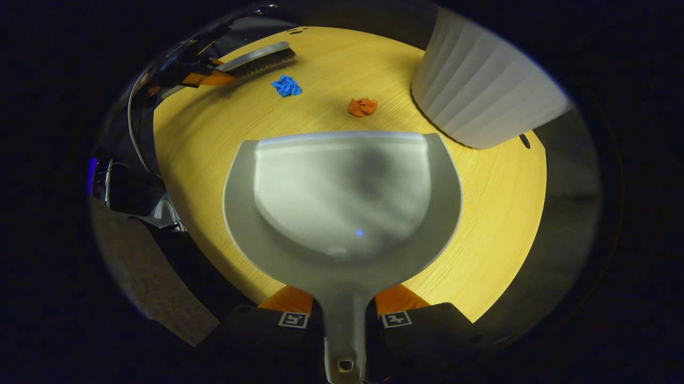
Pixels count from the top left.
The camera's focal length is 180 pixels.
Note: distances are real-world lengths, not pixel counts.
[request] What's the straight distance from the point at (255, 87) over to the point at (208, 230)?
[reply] approximately 29.1 cm
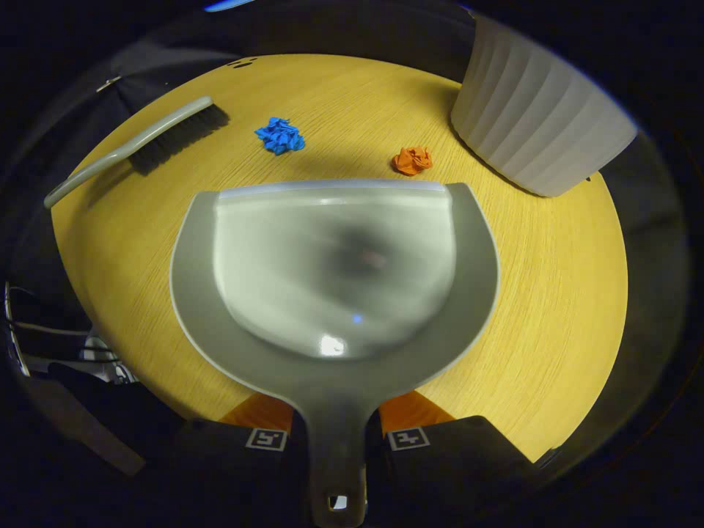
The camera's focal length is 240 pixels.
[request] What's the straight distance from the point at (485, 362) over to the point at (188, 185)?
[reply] approximately 33.0 cm
